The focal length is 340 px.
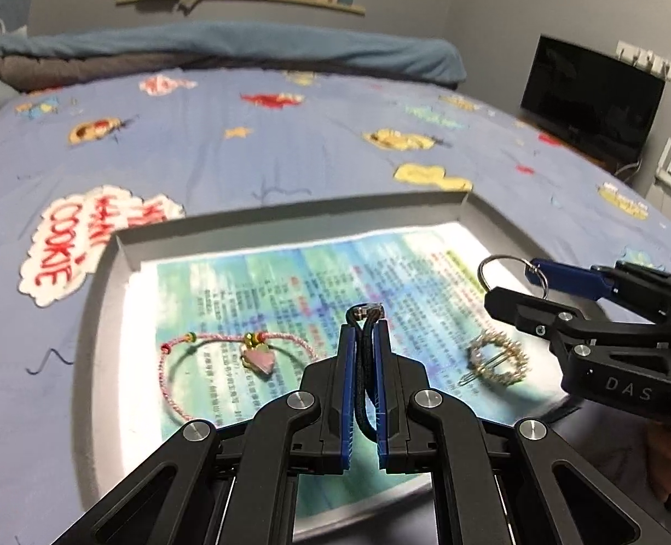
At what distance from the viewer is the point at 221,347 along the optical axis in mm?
177

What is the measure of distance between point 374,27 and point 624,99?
1.677 m

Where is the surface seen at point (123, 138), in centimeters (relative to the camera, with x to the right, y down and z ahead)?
(-30.6, -18.1, 38.2)

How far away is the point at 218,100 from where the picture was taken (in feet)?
1.818

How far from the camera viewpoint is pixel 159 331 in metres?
0.176

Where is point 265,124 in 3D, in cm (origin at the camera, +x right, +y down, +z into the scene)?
(-11.0, -22.2, 47.1)

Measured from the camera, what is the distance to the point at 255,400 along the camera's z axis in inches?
6.14

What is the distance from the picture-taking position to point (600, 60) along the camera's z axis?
91.5cm

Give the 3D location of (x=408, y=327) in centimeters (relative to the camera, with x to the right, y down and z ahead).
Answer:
(4.4, 3.4, 20.2)

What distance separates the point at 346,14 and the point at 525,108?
1.309 metres

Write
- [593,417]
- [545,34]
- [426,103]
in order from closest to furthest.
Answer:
[593,417]
[426,103]
[545,34]

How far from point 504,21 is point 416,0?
0.680 metres

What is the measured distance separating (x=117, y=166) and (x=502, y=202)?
458 millimetres

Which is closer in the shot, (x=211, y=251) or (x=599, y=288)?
(x=599, y=288)

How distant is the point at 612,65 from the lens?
87.1 centimetres

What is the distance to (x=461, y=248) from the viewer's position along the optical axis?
0.270 metres

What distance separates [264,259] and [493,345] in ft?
0.541

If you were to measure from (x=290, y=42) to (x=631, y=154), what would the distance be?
1.398 meters

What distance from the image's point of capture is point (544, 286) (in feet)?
0.614

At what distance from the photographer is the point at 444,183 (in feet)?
1.222

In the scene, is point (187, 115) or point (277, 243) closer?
point (277, 243)

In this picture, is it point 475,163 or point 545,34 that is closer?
point 475,163

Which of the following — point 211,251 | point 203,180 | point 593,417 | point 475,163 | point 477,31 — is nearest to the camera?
point 593,417
